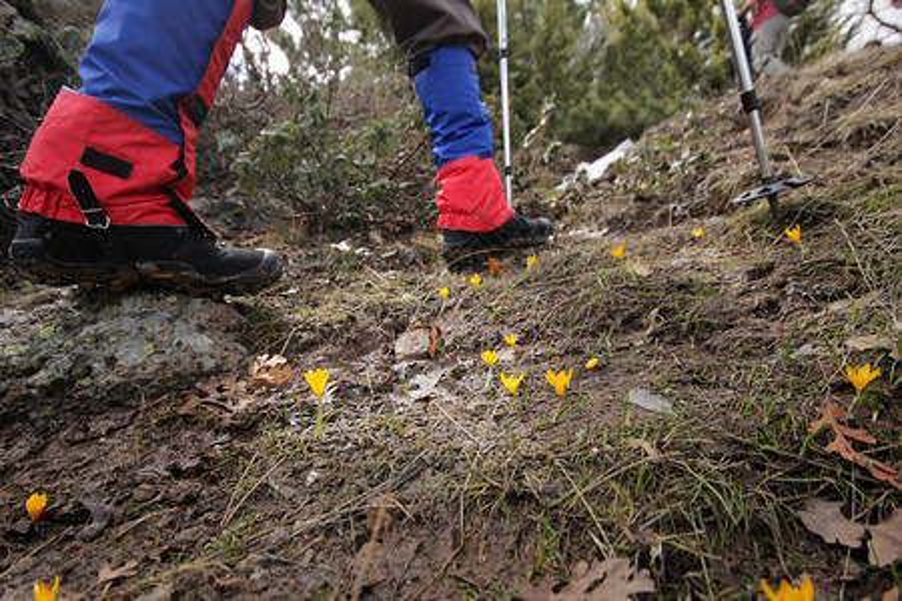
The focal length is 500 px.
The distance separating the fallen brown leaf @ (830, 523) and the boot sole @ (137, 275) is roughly 65.8 cm.
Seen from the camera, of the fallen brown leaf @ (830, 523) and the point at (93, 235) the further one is the point at (93, 235).
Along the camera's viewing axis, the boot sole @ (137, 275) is 56.2 cm out.
